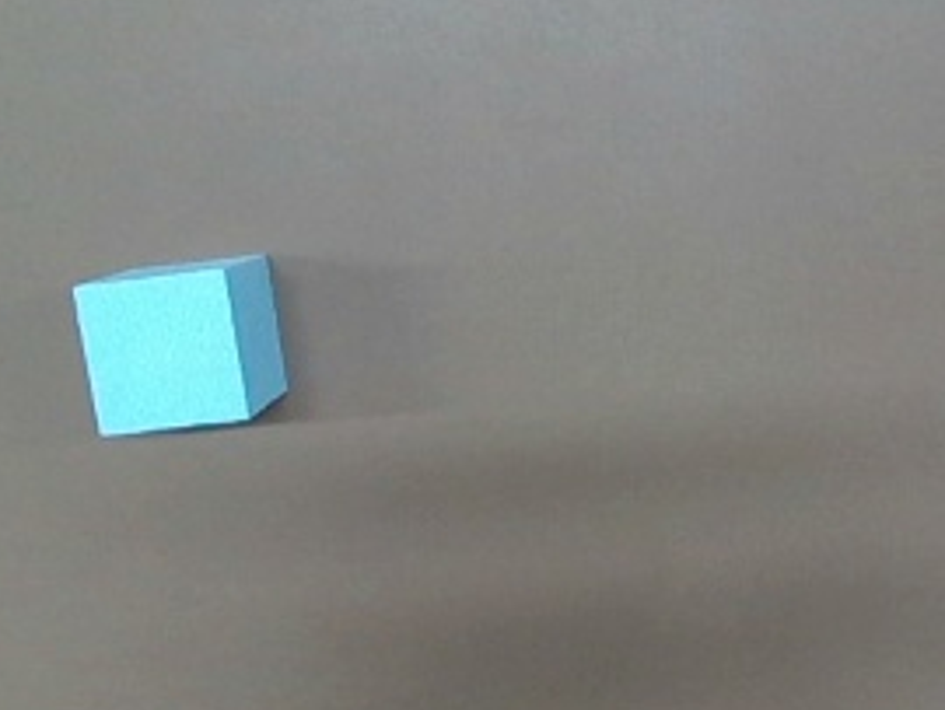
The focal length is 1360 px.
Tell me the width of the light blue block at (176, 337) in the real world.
About 7.4 cm across.
